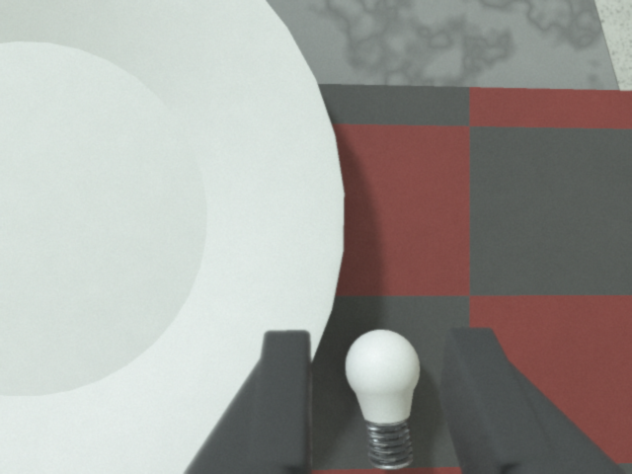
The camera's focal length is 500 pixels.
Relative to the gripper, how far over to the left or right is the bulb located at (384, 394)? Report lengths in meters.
right 0.008
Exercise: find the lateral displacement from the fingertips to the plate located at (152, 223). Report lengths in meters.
left 0.064
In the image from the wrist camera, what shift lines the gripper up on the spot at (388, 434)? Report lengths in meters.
right 0.010; down 0.053
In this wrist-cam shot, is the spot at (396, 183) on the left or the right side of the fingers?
right
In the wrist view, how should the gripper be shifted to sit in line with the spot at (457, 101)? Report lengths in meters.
right 0.035; up 0.033
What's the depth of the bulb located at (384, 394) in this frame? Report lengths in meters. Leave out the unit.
0.144
